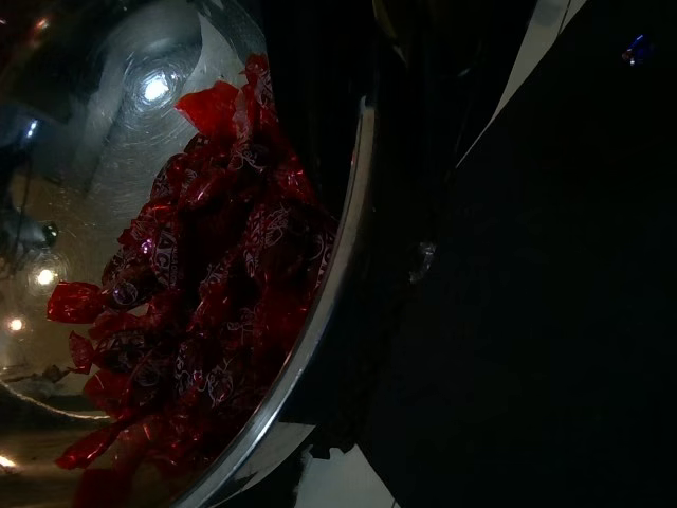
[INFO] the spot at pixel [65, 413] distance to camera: 6.6 inches
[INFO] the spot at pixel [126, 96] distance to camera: 6.8 inches
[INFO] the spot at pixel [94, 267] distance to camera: 6.7 inches
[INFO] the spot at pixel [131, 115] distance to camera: 6.7 inches
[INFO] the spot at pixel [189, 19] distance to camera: 7.1 inches
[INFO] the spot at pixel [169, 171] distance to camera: 5.8 inches
